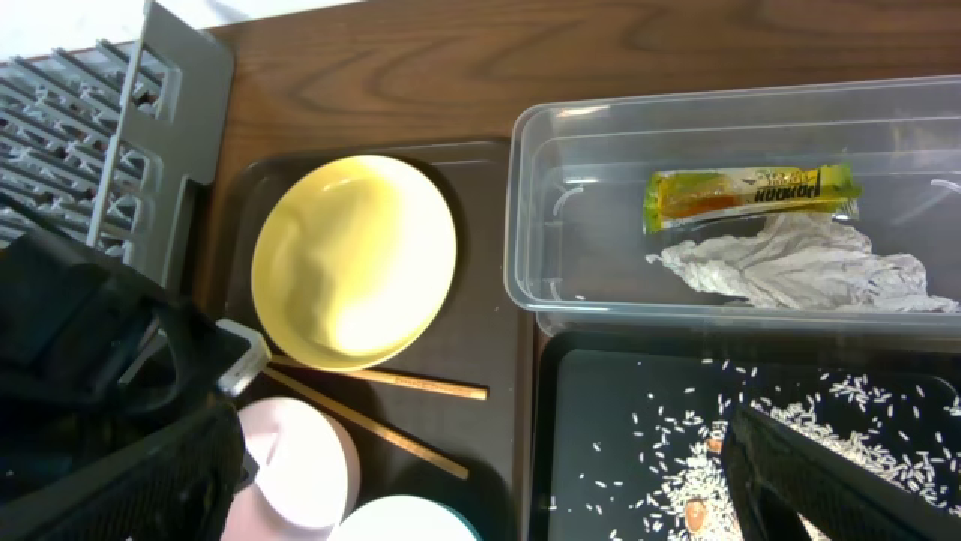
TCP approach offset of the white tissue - 224 mm
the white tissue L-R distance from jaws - Right 219 mm
